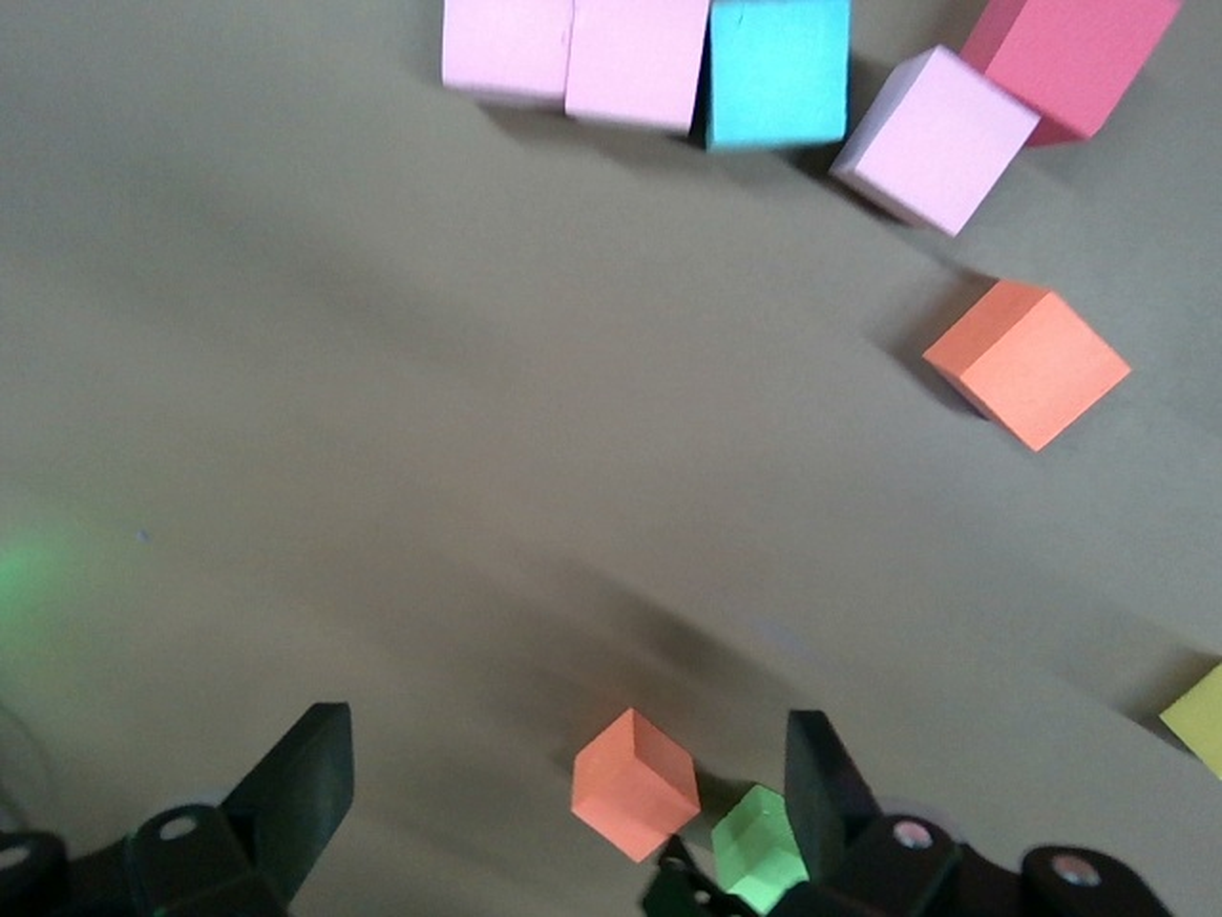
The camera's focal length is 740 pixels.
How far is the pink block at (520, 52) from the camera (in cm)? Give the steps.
Physical size ≈ 5.8 cm
Edge pixels: (443, 52), (568, 52)
Size in pixels = 568 − 443 = 125 px
Distance from the camera = focal length × physical size / size in pixels = 740 × 5.8 / 125 = 34.3 cm
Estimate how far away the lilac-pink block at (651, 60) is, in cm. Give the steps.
Physical size ≈ 5.9 cm
Edge pixels: (571, 49), (700, 67)
Size in pixels = √((700 − 571)² + (67 − 49)²) = 130 px
Distance from the camera = focal length × physical size / size in pixels = 740 × 5.9 / 130 = 33.6 cm
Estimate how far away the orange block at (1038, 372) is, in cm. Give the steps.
Physical size ≈ 8.0 cm
Edge pixels: (972, 308), (1080, 413)
Size in pixels = √((1080 − 972)² + (413 − 308)²) = 151 px
Distance from the camera = focal length × physical size / size in pixels = 740 × 8.0 / 151 = 39.2 cm
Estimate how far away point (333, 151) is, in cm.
41.7
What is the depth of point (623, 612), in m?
0.505
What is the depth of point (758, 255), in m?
0.421
